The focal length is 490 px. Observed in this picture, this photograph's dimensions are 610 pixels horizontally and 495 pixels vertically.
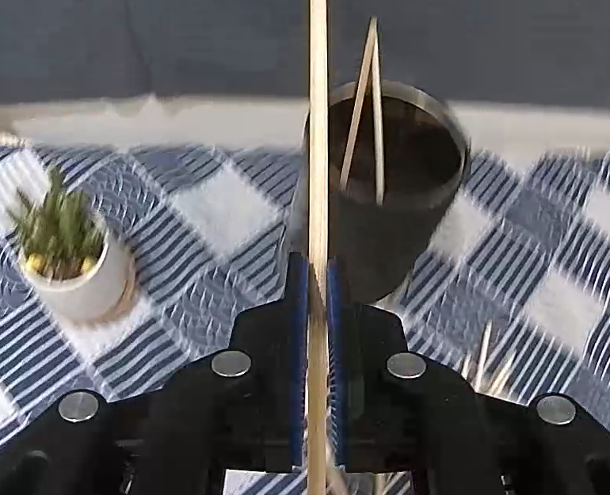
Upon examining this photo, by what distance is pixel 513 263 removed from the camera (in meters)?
0.447

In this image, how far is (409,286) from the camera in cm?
42.4

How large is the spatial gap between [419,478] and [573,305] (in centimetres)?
43.7

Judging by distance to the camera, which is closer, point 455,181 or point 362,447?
point 362,447

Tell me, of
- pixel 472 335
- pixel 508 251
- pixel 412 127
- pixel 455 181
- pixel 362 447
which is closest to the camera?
pixel 362 447

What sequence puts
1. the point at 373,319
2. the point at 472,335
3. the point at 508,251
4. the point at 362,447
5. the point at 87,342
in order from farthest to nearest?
the point at 508,251 → the point at 472,335 → the point at 87,342 → the point at 373,319 → the point at 362,447

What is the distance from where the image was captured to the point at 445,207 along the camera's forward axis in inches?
11.40

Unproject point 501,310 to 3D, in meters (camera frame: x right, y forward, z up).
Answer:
(0.178, 0.421, -0.063)

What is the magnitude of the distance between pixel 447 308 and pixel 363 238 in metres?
0.158

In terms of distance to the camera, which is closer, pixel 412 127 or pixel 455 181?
pixel 455 181

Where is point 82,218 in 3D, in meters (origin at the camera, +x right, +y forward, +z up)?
(-0.154, 0.315, 0.015)

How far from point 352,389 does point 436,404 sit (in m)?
0.015

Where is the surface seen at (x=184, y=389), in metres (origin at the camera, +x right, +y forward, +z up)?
(-0.020, 0.080, -0.025)

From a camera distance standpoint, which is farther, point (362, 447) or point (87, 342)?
point (87, 342)

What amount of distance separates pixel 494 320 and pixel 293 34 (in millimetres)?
325

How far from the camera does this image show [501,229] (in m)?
0.464

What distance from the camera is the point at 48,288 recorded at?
0.309 m

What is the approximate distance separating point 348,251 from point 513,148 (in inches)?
12.36

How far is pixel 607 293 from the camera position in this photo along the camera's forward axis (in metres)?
0.437

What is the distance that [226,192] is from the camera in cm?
44.9

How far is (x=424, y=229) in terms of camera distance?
302 millimetres

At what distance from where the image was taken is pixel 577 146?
0.534m

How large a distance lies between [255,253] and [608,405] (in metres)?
0.359
